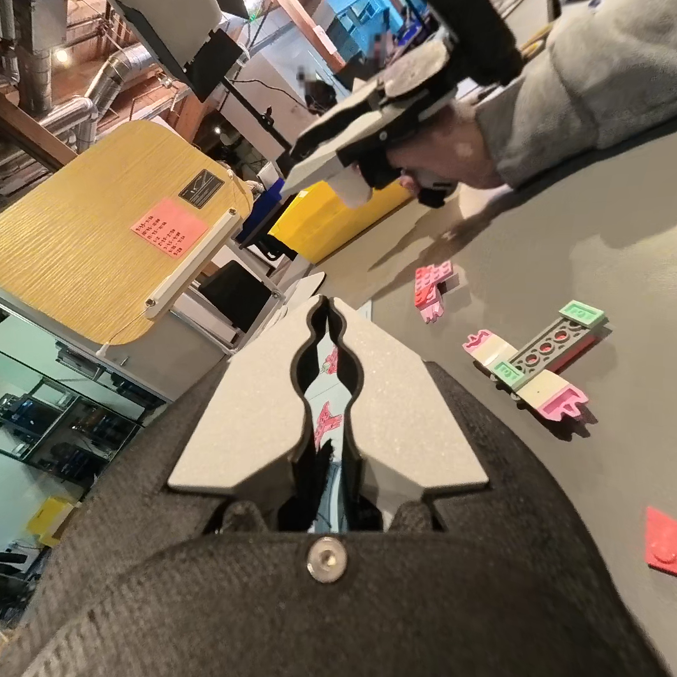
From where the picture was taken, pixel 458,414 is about 3.2 inches away.
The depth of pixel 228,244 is 21.2 inches.
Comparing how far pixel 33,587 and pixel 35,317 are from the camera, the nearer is pixel 35,317.
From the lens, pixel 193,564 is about 1.9 inches away.
